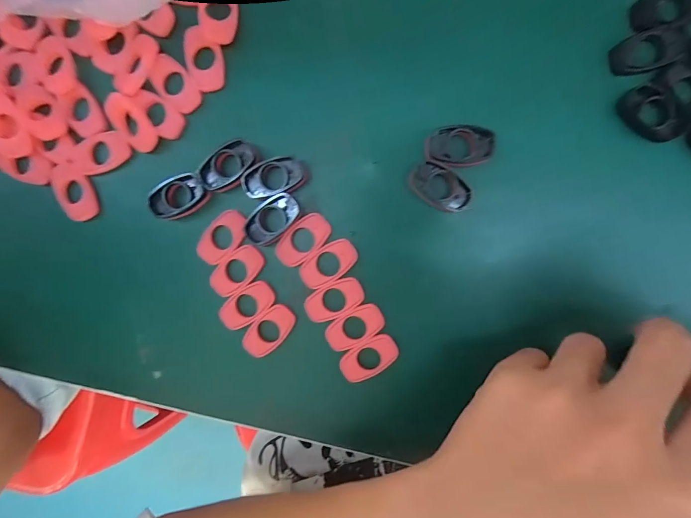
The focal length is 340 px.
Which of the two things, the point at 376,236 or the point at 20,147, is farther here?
the point at 376,236

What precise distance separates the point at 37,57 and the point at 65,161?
2.19 inches

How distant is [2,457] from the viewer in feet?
0.671

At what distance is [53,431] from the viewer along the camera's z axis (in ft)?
1.531

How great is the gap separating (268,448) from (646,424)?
28.4 cm

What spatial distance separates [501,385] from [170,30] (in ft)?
0.780

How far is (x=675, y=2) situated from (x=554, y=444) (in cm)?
21.0

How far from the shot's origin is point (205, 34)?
17.4cm

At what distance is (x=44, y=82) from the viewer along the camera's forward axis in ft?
0.591

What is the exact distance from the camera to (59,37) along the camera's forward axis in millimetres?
183

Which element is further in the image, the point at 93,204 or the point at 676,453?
the point at 93,204

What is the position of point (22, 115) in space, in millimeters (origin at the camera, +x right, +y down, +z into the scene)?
(-172, -77, 182)

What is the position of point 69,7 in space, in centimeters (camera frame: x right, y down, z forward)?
(-14.3, -13.0, 17.6)

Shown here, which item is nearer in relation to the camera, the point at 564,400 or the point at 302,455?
the point at 564,400

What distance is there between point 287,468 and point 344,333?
0.182m

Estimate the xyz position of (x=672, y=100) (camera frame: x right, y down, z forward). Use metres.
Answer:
(0.157, -0.076, 0.164)

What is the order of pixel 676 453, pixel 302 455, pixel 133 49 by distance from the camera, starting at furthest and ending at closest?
1. pixel 302 455
2. pixel 133 49
3. pixel 676 453

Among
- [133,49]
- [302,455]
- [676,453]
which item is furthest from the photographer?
[302,455]

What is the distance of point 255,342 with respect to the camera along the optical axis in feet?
0.622

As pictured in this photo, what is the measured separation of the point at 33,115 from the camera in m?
0.184

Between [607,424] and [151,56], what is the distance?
25.9 centimetres

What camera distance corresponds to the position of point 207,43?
6.97 inches

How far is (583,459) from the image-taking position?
0.385ft
